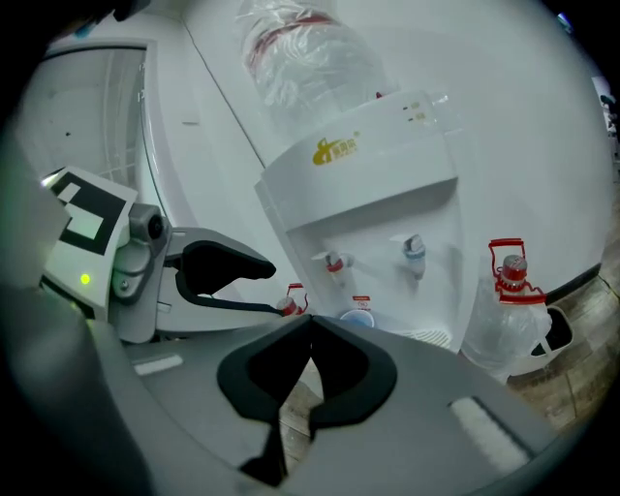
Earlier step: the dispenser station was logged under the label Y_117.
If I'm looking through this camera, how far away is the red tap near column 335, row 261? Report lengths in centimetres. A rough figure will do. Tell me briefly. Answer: The z-distance from the camera to the red tap near column 335, row 261 is 20 centimeters.
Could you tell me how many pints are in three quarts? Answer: There are six pints in three quarts.
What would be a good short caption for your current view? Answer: Robot gripper facing a white water dispenser
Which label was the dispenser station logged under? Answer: Y_117
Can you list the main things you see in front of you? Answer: Water dispenser, clear plastic bottles, gripper jaws, square marker
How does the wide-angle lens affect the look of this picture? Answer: It gives a curved, fisheye-like view with dark, rounded corners.
